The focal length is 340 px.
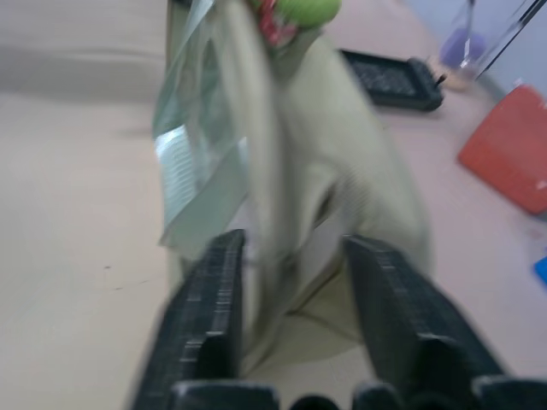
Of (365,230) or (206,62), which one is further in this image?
(206,62)

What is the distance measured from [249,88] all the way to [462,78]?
59.2 centimetres

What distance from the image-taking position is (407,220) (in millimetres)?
107

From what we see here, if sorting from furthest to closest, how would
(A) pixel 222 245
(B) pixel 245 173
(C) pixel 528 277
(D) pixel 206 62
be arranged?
(C) pixel 528 277
(D) pixel 206 62
(B) pixel 245 173
(A) pixel 222 245

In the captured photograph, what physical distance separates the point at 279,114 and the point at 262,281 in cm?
5.4

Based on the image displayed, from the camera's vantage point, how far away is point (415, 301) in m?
0.068

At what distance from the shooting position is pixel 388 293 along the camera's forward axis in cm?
7.3

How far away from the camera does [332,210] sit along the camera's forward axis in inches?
4.03

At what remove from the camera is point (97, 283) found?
0.223 metres

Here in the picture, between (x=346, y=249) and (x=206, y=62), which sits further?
(x=206, y=62)

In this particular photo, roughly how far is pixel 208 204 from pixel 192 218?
0.015 metres

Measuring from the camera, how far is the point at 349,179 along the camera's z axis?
104 millimetres

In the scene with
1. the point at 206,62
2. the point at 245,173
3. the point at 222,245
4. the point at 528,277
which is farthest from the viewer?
the point at 528,277

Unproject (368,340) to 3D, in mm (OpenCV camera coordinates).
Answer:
(24, 33, 82)

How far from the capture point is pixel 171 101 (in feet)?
0.698

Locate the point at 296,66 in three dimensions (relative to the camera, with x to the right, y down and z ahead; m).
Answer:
(0.012, -0.065, 0.157)

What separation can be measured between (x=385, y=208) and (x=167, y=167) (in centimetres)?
14.6

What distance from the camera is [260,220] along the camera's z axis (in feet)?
0.320

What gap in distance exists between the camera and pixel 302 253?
0.101 metres

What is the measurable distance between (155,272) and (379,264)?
195mm

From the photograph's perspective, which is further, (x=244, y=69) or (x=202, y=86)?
(x=202, y=86)

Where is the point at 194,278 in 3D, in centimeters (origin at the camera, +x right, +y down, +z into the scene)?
(-1.6, 1.6, 7.2)
